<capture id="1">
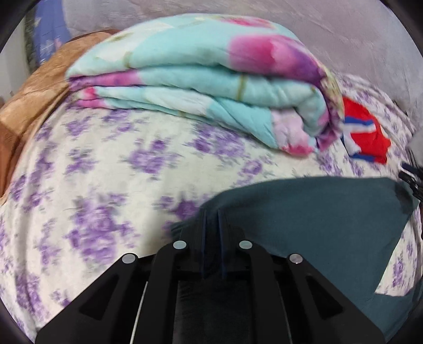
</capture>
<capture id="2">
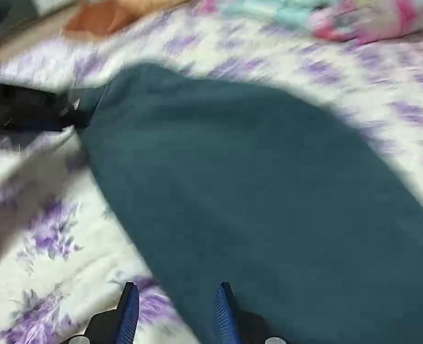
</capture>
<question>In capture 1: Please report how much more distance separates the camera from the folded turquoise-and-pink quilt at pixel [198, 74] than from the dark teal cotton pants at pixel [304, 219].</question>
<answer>around 4.1 cm</answer>
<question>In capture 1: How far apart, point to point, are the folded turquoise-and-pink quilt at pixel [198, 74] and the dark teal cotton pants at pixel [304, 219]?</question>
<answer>around 17.2 cm</answer>
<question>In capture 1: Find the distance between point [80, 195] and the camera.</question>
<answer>around 12.1 cm</answer>
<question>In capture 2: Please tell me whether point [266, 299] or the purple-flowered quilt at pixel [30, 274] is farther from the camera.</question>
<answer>the purple-flowered quilt at pixel [30, 274]</answer>
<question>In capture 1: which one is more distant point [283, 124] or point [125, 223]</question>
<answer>point [283, 124]</answer>
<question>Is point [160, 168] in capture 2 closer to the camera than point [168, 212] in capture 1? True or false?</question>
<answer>false</answer>
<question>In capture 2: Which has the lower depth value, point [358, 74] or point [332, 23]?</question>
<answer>point [358, 74]</answer>
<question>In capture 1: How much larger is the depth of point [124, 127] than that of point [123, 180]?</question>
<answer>around 3.5 cm</answer>
